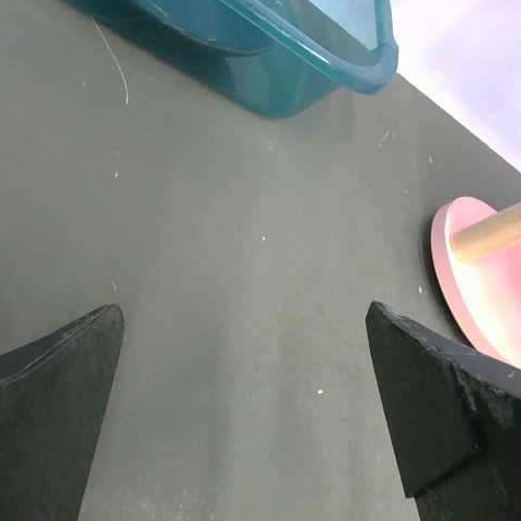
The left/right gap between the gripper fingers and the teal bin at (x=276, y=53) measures 0.8in to the right.
